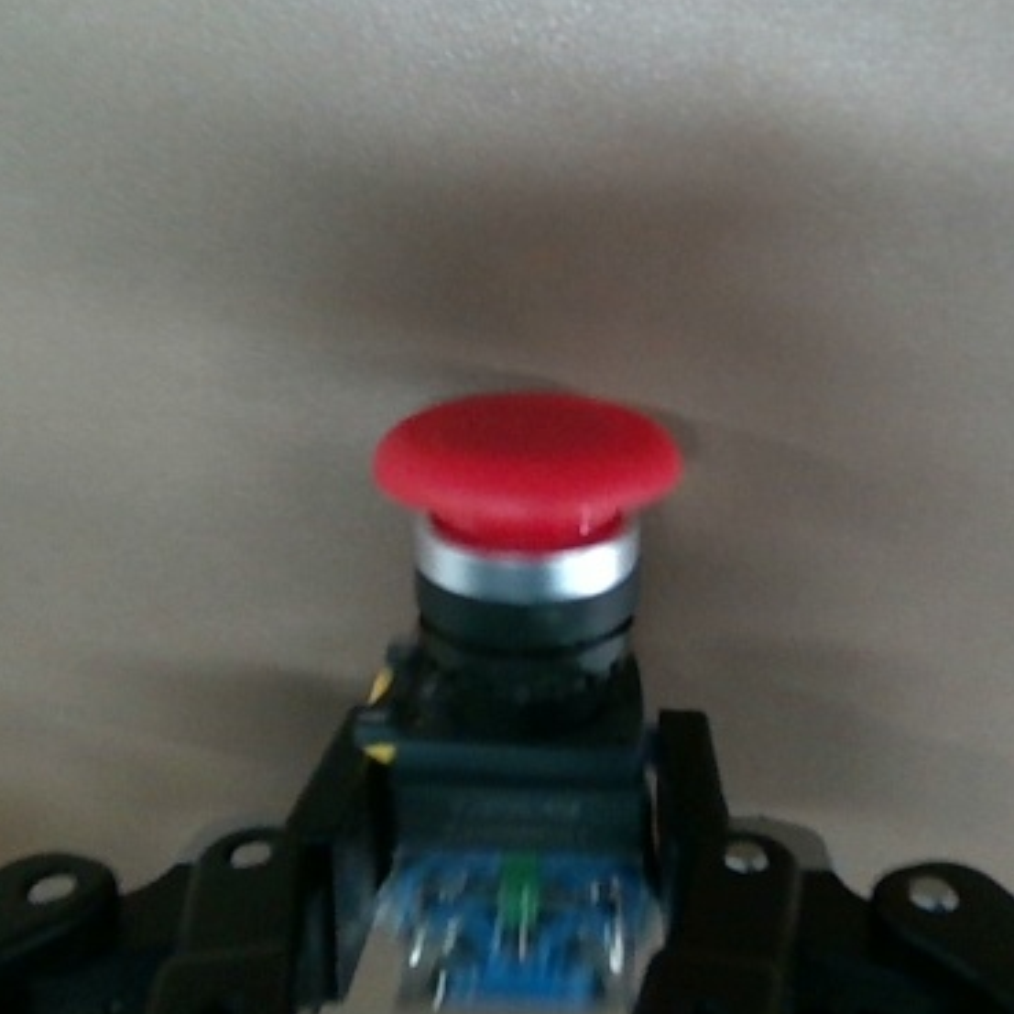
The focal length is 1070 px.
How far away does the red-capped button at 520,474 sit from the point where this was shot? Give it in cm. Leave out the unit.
13.2

